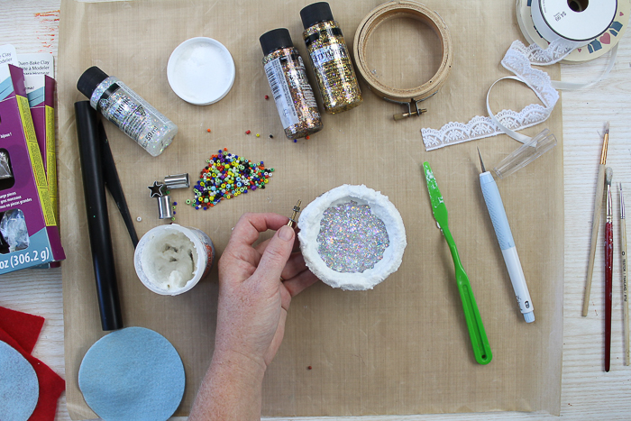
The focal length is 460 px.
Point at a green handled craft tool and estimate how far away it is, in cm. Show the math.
Location: (461, 276)
Endpoints: (425, 162), (486, 362)
Size in pixels = sqrt((486 - 425)^2 + (362 - 162)^2) = 209 px
True size: about 20.3 cm
Distance from the camera = focal length * true size / size in pixels = 460 * 20.3 / 209 = 44.7 cm
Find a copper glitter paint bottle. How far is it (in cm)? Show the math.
Location: (289, 85)
Endpoints: (272, 31), (306, 135)
Size in pixels = sqrt((306 - 272)^2 + (135 - 31)^2) = 109 px
True size: about 10.0 cm
Distance from the camera = focal length * true size / size in pixels = 460 * 10.0 / 109 = 42.2 cm
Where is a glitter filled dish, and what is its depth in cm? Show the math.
Location: (352, 237)
Endpoints: (300, 214), (400, 260)
Size in pixels = sqrt((400 - 300)^2 + (260 - 214)^2) = 110 px
True size: about 9.9 cm
Distance from the camera = focal length * true size / size in pixels = 460 * 9.9 / 110 = 41.4 cm
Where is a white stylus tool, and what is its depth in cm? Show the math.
Location: (507, 241)
Endpoints: (478, 149), (530, 322)
Size in pixels = sqrt((530 - 478)^2 + (322 - 149)^2) = 181 px
True size: about 17.2 cm
Distance from the camera = focal length * true size / size in pixels = 460 * 17.2 / 181 = 43.7 cm
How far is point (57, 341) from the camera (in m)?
0.47
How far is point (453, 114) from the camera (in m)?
0.46
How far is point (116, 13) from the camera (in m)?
0.47
